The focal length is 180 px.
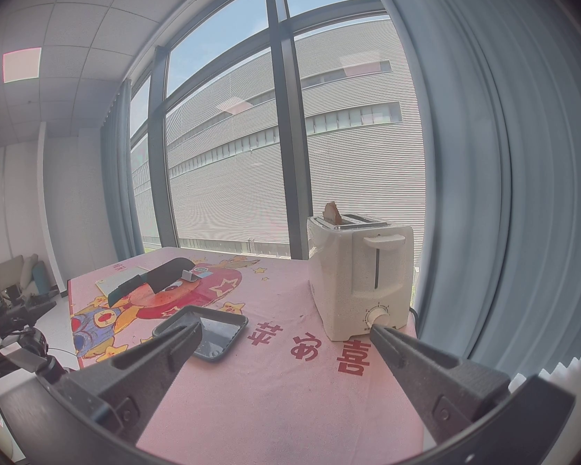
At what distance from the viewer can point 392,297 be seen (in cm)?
22.2

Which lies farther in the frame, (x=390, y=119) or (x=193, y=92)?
(x=193, y=92)

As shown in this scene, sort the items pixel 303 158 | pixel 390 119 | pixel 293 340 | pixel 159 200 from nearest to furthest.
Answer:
1. pixel 293 340
2. pixel 390 119
3. pixel 303 158
4. pixel 159 200

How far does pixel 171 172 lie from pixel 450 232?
200.6cm

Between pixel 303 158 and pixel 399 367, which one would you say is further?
pixel 303 158

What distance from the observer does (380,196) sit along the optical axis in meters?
0.725

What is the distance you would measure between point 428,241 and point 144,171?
99.28 inches

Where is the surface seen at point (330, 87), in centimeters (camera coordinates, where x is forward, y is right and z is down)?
(70.9, 19.0, -68.9)

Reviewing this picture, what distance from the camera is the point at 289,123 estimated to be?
76.4cm

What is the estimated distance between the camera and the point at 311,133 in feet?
2.638

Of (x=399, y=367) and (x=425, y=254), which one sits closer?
(x=399, y=367)

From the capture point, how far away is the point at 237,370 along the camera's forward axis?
193 mm

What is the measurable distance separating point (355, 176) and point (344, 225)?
56.7 centimetres

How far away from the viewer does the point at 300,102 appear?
0.785 m

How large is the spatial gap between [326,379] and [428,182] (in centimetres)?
62.5

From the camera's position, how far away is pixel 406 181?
25.67 inches

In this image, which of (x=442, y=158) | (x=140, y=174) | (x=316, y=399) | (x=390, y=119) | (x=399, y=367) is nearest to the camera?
(x=399, y=367)

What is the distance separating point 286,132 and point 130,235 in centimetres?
214.9

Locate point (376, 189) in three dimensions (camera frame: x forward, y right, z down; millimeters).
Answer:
(728, 370, -188)

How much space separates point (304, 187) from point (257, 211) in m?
0.343

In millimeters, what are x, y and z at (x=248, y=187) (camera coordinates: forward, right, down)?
(1054, -249, -274)

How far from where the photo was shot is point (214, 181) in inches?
46.94

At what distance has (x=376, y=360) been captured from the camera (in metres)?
0.189
